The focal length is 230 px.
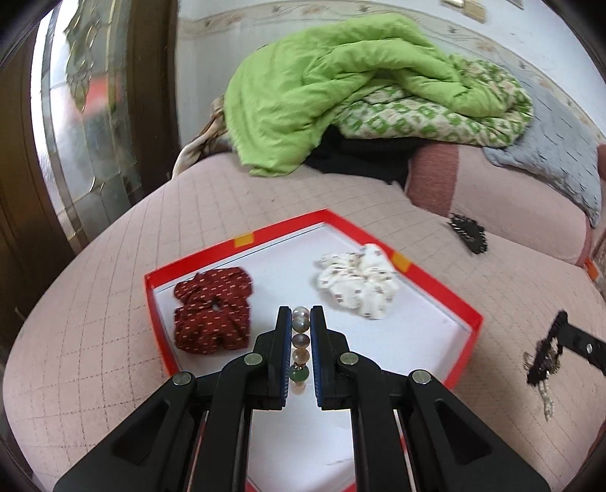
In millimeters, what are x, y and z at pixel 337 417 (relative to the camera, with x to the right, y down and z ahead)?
(28, 125, 145)

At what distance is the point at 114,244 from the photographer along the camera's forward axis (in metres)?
0.288

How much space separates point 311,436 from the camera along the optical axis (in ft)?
0.433

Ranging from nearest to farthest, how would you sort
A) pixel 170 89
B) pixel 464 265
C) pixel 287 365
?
1. pixel 287 365
2. pixel 464 265
3. pixel 170 89

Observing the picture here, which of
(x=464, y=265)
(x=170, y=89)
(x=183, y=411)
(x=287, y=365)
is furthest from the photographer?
(x=170, y=89)

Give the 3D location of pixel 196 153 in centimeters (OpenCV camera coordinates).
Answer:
(-29.7, -28.3, 56.8)

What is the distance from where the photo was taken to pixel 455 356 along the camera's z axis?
186mm

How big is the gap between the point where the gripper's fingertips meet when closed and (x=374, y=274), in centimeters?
11.6

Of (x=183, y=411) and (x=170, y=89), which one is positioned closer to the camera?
(x=183, y=411)

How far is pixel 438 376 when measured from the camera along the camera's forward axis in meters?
0.172

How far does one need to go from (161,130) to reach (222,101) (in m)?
0.390

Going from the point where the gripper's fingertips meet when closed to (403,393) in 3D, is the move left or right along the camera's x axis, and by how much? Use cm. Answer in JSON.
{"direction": "right", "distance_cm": 3.5}

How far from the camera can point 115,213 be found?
617 mm

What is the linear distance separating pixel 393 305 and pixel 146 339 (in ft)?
0.861

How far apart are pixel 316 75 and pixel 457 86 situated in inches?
13.76

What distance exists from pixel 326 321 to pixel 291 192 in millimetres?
277

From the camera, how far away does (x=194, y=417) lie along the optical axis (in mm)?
59

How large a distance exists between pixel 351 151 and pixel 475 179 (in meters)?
0.310

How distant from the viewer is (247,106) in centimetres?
44.4

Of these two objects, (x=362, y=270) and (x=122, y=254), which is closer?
(x=362, y=270)

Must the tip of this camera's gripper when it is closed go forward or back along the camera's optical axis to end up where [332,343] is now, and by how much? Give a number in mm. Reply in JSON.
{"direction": "back", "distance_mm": 40}

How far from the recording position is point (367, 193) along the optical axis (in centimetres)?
44.6

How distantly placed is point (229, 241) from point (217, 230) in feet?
0.262

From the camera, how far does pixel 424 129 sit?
0.410m

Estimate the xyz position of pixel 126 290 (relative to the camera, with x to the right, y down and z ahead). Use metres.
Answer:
(-0.213, 0.045, 0.223)

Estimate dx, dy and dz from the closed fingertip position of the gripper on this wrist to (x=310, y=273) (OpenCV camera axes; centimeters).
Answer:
(1.1, -1.2, 13.8)

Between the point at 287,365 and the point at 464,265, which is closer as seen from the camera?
the point at 287,365
